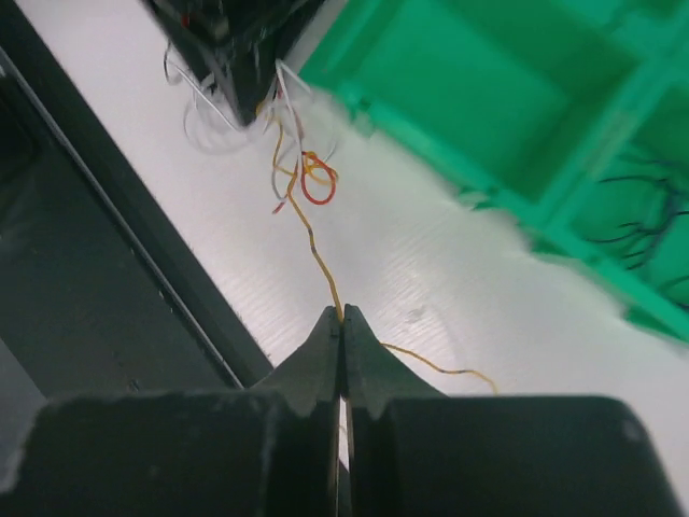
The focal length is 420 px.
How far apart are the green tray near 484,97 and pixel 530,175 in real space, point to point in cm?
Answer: 7.0cm
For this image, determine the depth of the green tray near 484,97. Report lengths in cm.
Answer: 30.8cm
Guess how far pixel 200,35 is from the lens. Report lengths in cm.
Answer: 21.9cm
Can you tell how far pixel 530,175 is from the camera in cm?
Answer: 28.6cm
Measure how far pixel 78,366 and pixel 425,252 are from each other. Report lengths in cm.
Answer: 28.7cm
